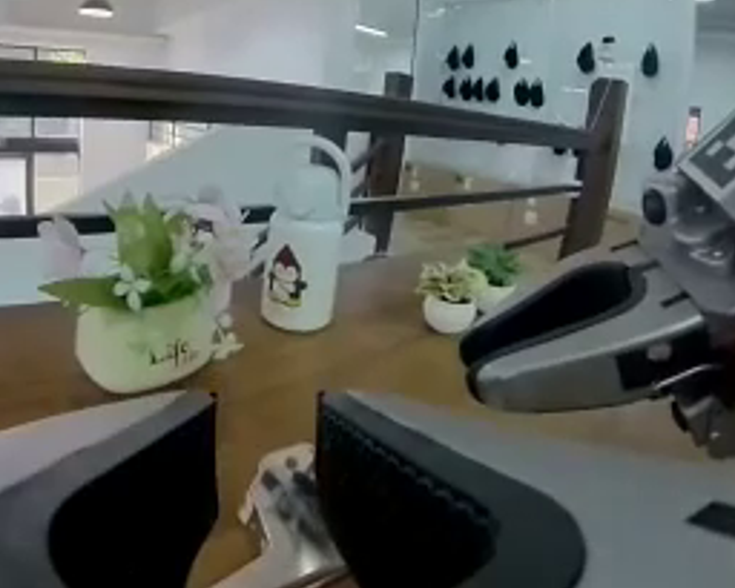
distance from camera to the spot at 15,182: 426.8 centimeters.
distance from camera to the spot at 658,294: 19.1 centimeters.
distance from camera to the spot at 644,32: 303.4 centimeters.
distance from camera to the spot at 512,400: 20.6 centimeters.
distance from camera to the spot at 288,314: 48.7 centimeters.
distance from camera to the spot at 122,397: 33.8 centimeters.
